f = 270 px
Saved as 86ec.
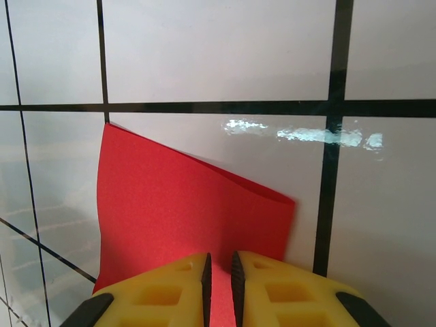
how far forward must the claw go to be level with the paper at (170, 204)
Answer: That'd be 2.2 cm.
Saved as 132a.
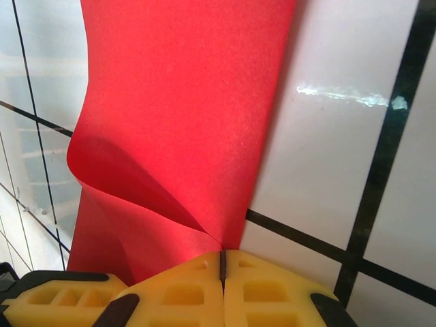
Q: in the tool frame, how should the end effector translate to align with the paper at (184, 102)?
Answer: Correction is 1.3 cm left and 5.2 cm up.
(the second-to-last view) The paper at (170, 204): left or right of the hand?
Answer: Left for the paper at (170, 204).
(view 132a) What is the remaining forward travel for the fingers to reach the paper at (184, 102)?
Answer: Approx. 1.9 cm.
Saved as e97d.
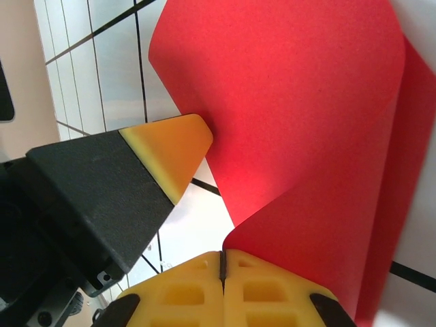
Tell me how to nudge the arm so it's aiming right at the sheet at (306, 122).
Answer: Jog 2.7 cm right and 4.6 cm up.
